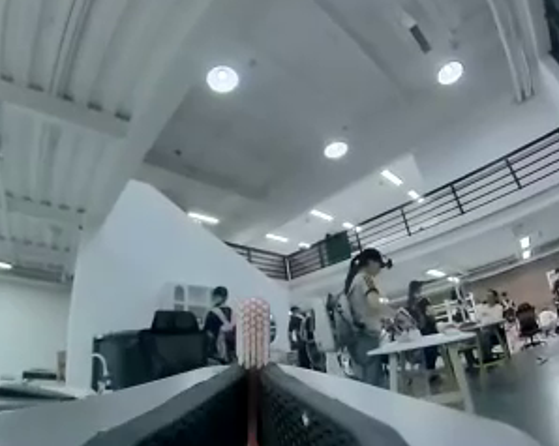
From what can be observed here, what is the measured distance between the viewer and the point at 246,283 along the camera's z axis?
538.0 cm

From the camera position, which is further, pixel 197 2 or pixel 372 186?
pixel 372 186

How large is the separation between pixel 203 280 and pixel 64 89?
3.493 meters

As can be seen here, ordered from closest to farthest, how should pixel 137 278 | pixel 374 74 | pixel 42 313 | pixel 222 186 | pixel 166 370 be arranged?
pixel 166 370
pixel 137 278
pixel 42 313
pixel 374 74
pixel 222 186

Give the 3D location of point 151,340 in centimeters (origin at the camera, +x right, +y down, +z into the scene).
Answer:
(-85.6, 79.5, 170.1)

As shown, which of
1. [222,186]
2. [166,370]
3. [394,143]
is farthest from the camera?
[222,186]

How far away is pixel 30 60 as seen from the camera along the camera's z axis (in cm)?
134.6

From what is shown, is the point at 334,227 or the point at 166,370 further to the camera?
the point at 334,227

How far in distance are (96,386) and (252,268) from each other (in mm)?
3787

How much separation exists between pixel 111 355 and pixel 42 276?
3469mm

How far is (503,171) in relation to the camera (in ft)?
15.830

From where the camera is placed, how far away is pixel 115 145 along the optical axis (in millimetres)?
2101

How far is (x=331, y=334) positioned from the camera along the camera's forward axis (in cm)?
188.2

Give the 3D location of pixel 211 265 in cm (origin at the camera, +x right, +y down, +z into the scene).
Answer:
(-118.4, 73.8, 478.2)

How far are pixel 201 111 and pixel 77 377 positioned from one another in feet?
17.816

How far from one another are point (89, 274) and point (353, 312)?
2.852m

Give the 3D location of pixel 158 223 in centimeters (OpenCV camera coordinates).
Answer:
(-187.8, 1.1, 415.1)

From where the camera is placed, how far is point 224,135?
260.22 inches

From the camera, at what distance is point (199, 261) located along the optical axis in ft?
15.103

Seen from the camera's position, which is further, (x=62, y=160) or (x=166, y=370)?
(x=62, y=160)

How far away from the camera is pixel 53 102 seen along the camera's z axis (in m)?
1.626

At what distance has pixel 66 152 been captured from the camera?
2.216m

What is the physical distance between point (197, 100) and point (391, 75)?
163.02 inches
